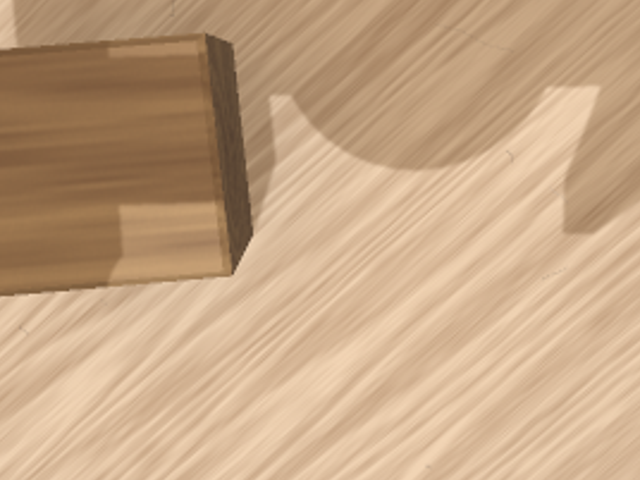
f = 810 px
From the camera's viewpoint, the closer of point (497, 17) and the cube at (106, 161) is the cube at (106, 161).
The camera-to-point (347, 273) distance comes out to 0.19 metres.
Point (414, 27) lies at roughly 0.18 metres from the camera.
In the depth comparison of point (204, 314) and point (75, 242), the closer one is point (75, 242).
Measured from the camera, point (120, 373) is 0.20 metres away.
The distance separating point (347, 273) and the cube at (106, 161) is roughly 0.07 metres.
